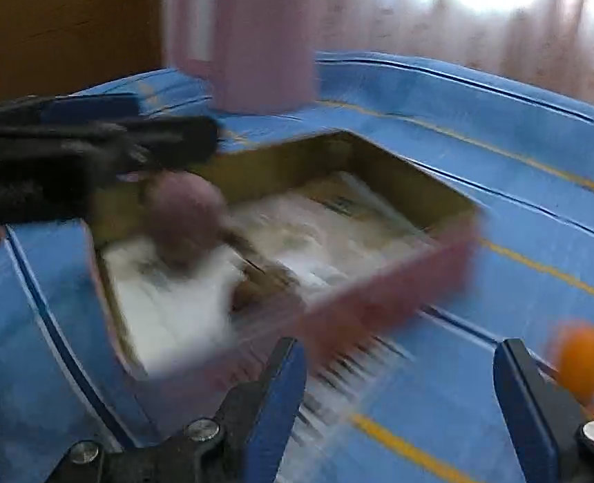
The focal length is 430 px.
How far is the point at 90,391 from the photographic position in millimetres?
178

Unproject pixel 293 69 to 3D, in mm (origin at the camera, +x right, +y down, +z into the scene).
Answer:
(-10, -198, 466)

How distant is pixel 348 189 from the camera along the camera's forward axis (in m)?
0.316

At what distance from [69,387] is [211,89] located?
0.398 m

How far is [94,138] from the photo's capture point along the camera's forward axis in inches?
4.50

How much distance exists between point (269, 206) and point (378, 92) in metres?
0.260

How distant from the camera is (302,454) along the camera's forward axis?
15.5cm

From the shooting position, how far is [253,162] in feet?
0.957

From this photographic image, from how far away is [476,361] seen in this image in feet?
0.613

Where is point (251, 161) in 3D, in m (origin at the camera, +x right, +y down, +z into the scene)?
(-0.033, -0.055, 0.290)

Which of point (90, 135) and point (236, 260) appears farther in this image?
point (236, 260)

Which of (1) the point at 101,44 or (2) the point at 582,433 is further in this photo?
(1) the point at 101,44

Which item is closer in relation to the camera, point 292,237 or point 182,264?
point 182,264

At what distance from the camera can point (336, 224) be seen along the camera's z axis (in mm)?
286

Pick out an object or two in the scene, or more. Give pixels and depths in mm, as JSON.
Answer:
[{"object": "counter", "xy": [530, 204], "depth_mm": 304}]

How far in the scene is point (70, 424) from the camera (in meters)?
0.162

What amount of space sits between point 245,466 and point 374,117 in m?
0.437

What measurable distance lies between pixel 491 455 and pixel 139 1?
3.886 ft
